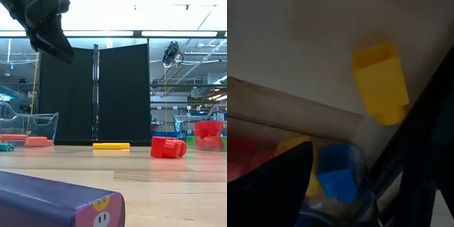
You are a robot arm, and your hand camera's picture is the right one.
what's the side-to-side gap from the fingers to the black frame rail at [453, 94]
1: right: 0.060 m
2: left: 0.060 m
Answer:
1
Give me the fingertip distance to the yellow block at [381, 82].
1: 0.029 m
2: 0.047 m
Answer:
2
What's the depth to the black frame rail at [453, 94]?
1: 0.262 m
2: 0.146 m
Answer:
2
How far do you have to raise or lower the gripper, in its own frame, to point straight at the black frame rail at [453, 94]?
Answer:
Up: 0.017 m.
